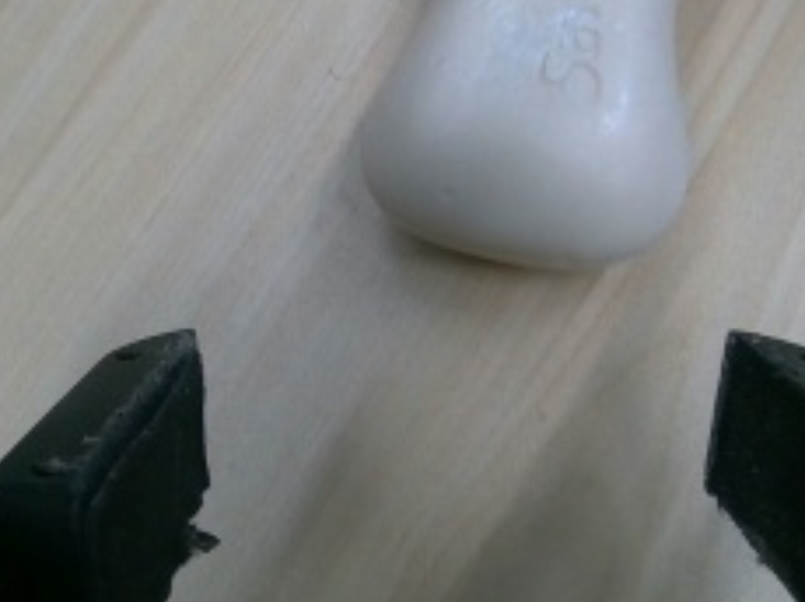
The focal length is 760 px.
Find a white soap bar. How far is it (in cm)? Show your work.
Location: (523, 131)
Endpoints: (394, 71), (677, 94)
Size in the image = √((677 - 394)² + (94 - 71)²) = 284 px
Actual size ≈ 4.2 cm
Distance from the camera = focal length · actual size / size in the image = 760 · 4.2 / 284 = 11.2 cm
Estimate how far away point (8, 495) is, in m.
0.065
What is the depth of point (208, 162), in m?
0.146
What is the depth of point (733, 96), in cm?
14.0
